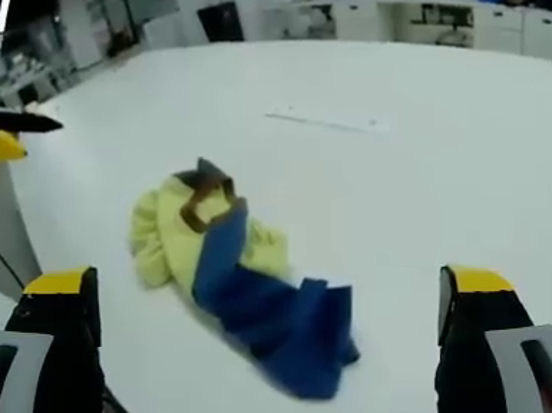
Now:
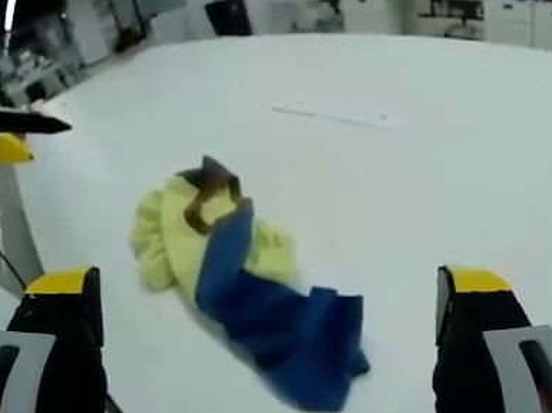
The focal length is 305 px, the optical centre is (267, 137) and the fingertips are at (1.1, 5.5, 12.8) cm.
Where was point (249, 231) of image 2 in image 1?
[243, 229]
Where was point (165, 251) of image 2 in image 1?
[162, 249]
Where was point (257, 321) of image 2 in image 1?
[252, 314]
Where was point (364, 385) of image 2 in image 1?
[355, 373]
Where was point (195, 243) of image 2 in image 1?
[191, 240]
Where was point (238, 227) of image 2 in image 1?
[233, 225]
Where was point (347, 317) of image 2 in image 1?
[338, 308]
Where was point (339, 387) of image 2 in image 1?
[330, 375]
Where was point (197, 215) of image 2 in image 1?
[193, 214]
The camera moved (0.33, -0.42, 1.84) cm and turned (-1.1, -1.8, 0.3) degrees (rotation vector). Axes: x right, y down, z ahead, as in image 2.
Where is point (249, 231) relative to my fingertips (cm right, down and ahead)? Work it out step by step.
Same point in image 1: (243, 229)
Lens distortion: small
Corrected for the turn = (243, 229) rotated by (1.1, 1.8, -0.3) degrees = (253, 223)
Disparity in y = 223 − 231 = -8 px, too small to triangulate
Depth ≈ 30.3 cm
Right of the camera ≈ -1.9 cm
Down from the camera ≈ 9.7 cm
Offset = (right, down, depth) − fingertips = (-1.9, 9.7, 30.3) − (1.1, 5.5, 12.8) = (-3.0, 4.2, 17.5) cm
Is that point where the fingertips would close? no
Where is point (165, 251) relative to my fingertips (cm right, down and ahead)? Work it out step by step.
Same point in image 1: (162, 249)
Lens distortion: too large to triangulate
Depth ≈ 34.2 cm
Right of the camera ≈ -12.5 cm
Down from the camera ≈ 14.0 cm
Offset = (right, down, depth) − fingertips = (-12.5, 14.0, 34.2) − (1.1, 5.5, 12.8) = (-13.6, 8.5, 21.4) cm
Is that point where the fingertips would close? no
